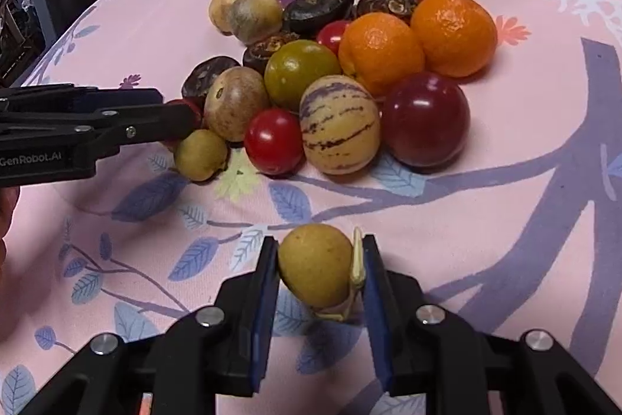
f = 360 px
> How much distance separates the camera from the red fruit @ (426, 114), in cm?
Maybe 13.6 cm.
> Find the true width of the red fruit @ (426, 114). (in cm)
Maybe 3.6 cm.
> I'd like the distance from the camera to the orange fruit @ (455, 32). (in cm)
It's 15.9 cm away.
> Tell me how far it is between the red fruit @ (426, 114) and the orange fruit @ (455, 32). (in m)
I get 0.054 m.
